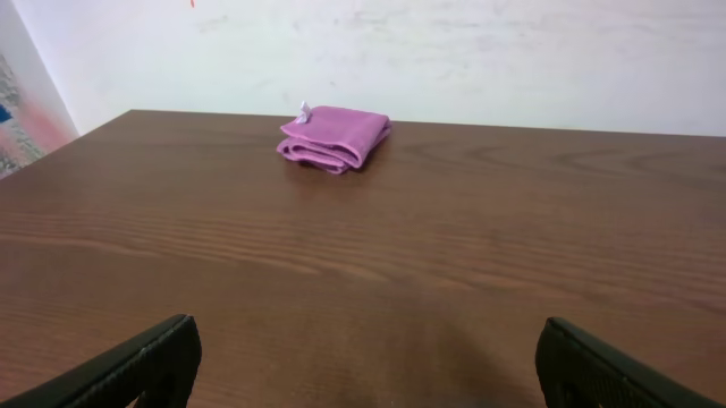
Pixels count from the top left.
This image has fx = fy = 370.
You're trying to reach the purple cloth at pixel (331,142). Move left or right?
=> Left.
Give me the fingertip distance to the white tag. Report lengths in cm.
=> 44.1 cm.
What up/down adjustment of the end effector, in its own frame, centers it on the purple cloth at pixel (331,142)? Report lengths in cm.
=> 5.8 cm down.
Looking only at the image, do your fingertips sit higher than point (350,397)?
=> Yes.
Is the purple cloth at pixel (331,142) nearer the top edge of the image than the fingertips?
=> Yes.
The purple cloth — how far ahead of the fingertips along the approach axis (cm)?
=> 36.9 cm.
